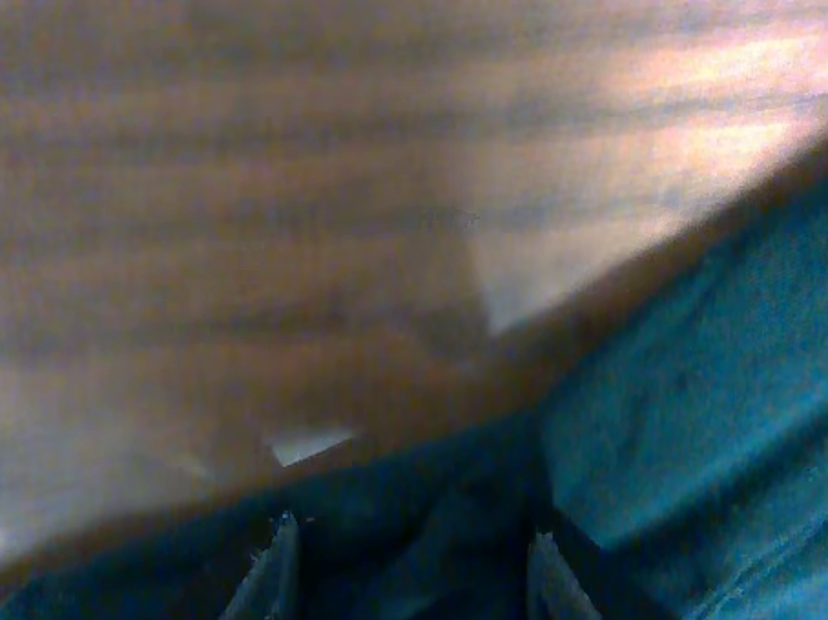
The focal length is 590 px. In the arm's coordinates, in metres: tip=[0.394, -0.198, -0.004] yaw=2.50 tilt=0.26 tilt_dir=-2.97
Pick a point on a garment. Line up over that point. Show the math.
Garment: at (750, 445)
Going straight down, the gripper lands at: (392, 529)
Offset right in the image ≈ 0.059 m
Offset up in the image ≈ 0.013 m
Image right, in the arm's axes = (cos(yaw), sin(yaw)) = (cos(2.50), sin(2.50)) = (-0.801, 0.598)
Image up, in the arm's axes = (-sin(yaw), cos(yaw)) = (-0.598, -0.801)
Move = offset right × image right + offset up × image up = 0.059 × (-0.801, 0.598) + 0.013 × (-0.598, -0.801) = (-0.055, 0.025) m
Goal = tip + move = (0.394, -0.198) + (-0.055, 0.025) = (0.339, -0.173) m
Distance to move = √((-0.055)² + 0.025²) = 0.060 m
Lined up to begin with (within 0.02 m)? 0.060 ≥ 0.02, so no
